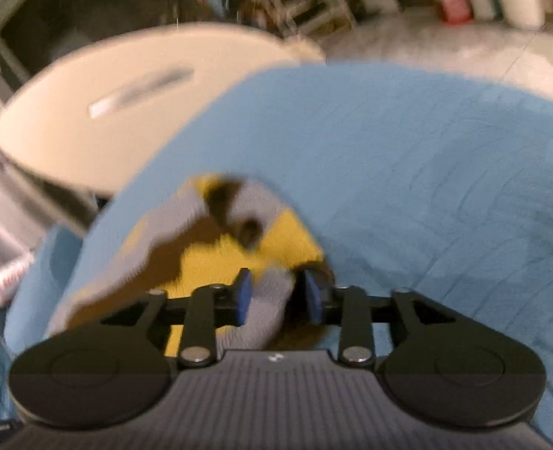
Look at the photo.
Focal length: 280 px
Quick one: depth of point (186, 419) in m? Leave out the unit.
0.04
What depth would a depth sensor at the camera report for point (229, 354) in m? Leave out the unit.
0.06
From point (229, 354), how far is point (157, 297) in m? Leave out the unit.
0.04
